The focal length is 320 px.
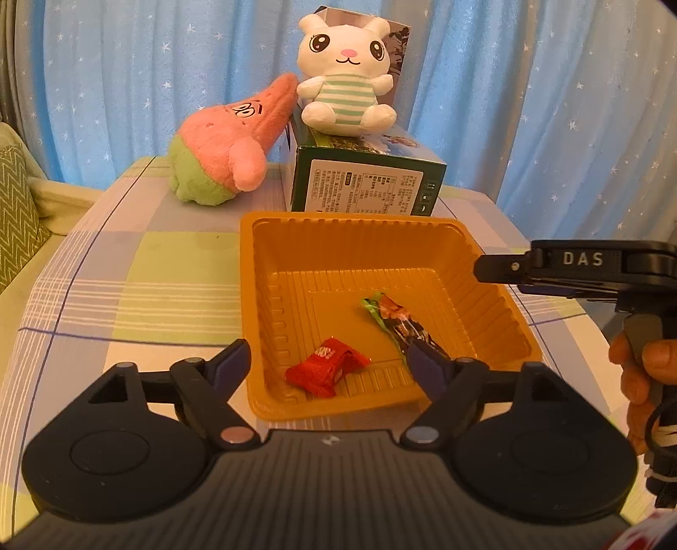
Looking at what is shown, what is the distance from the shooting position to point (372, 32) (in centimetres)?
32.4

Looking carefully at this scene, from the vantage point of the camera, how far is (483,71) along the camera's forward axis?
54.7 centimetres

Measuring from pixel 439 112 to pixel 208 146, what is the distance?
1.807 ft

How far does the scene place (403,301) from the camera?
13.92 inches

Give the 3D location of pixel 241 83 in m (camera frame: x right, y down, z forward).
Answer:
(-0.210, -0.437, 0.637)

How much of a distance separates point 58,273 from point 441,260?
488mm

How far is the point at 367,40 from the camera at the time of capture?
0.316 metres

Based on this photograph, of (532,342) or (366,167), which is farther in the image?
(366,167)

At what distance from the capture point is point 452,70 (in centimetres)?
58.3

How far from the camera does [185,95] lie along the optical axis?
625 millimetres

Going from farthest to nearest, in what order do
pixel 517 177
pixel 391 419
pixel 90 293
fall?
pixel 517 177 → pixel 90 293 → pixel 391 419

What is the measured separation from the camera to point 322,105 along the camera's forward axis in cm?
33.3

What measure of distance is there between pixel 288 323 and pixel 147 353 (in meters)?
0.141

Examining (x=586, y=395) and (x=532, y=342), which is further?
(x=586, y=395)

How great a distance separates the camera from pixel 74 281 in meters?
0.281

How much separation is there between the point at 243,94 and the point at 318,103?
0.439 metres

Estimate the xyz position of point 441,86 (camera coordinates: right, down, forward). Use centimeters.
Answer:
(25.8, -42.3, 61.3)

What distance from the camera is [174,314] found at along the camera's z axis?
287mm

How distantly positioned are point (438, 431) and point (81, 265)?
40.9 cm

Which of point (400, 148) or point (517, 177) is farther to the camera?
point (517, 177)

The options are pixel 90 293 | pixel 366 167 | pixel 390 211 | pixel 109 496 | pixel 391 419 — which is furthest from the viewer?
pixel 390 211

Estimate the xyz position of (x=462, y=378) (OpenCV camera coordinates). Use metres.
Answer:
(0.039, 0.033, 0.084)

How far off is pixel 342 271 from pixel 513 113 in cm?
53.1
